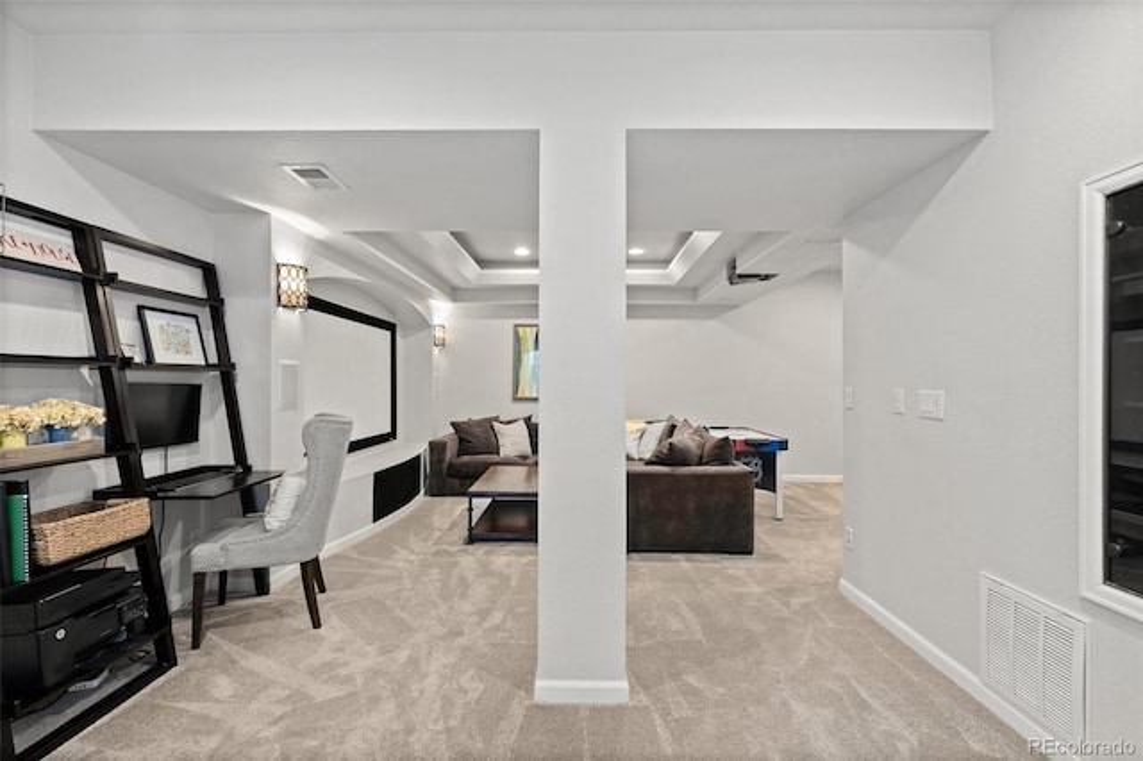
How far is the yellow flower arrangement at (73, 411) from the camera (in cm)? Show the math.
Edges: (33, 411), (104, 414)
Actual size: about 28.7 cm
Apparent size = sqrt((104 - 33)^2 + (414 - 411)^2) = 71 px
Focal length: about 550 px
Distance = focal length * actual size / apparent size = 550 * 28.7 / 71 = 222.3 cm
